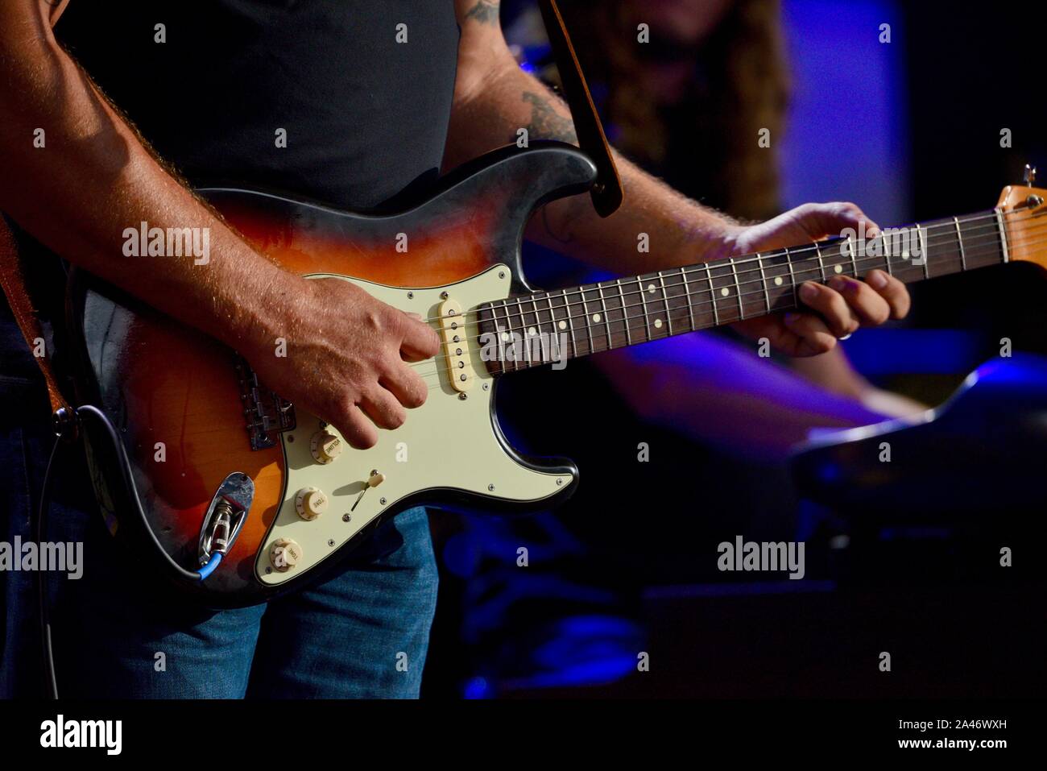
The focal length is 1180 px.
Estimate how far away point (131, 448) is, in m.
0.833
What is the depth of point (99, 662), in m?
0.854
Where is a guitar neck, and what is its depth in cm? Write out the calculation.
Position in the image: (723, 289)
Edges: (485, 339), (1004, 234)
Apparent size = sqrt((1004 - 485)^2 + (339 - 234)^2) = 530 px
True size ≈ 46.4 cm
Depth = focal length * true size / apparent size = 1180 * 46.4 / 530 = 103.3 cm
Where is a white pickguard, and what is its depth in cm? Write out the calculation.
Position in the image: (408, 447)
Edges: (261, 579), (509, 287)
Apparent size = sqrt((509 - 261)^2 + (579 - 287)^2) = 383 px
True size ≈ 30.7 cm
Depth = focal length * true size / apparent size = 1180 * 30.7 / 383 = 94.6 cm
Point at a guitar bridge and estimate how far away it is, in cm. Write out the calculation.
Position in the image: (262, 408)
Edges: (239, 358), (275, 443)
Apparent size = sqrt((275 - 239)^2 + (443 - 358)^2) = 92 px
True size ≈ 7.0 cm
Depth = focal length * true size / apparent size = 1180 * 7.0 / 92 = 89.8 cm
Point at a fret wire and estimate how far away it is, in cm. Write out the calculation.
Position in the image: (506, 333)
Edges: (505, 300), (505, 368)
Apparent size = 368 - 300 = 68 px
True size ≈ 5.6 cm
Depth = focal length * true size / apparent size = 1180 * 5.6 / 68 = 97.2 cm
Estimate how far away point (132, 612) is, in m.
0.852
